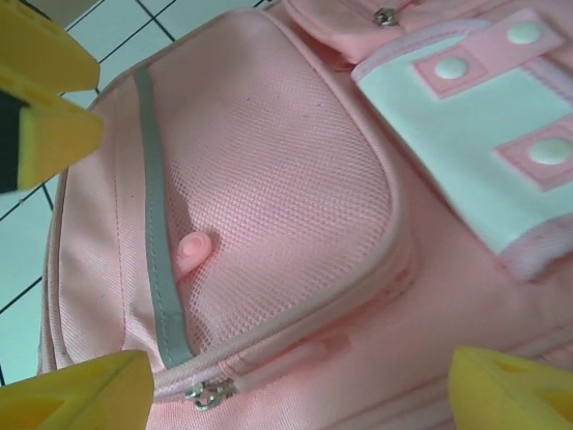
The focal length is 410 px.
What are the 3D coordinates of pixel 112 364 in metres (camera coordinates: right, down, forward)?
(-0.035, 0.030, 0.082)

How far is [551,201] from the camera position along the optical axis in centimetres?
12.2

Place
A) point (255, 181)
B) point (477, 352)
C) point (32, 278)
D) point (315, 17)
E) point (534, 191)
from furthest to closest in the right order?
point (32, 278)
point (315, 17)
point (255, 181)
point (534, 191)
point (477, 352)

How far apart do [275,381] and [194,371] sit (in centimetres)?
2.6

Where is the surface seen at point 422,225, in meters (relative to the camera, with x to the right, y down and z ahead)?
(0.047, 0.004, 0.142)

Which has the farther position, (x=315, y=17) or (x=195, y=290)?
(x=315, y=17)

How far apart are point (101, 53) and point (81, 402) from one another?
1.646 ft

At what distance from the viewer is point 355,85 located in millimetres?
192

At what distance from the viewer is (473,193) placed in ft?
0.442

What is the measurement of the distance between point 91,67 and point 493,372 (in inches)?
9.10

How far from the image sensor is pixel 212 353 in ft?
0.426

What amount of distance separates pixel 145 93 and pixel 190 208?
0.109 m

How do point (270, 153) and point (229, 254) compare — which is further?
point (270, 153)

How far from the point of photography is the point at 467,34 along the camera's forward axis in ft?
0.577

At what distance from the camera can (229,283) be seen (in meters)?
0.149

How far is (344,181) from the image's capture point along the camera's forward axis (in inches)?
6.04

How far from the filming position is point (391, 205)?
13.8 centimetres
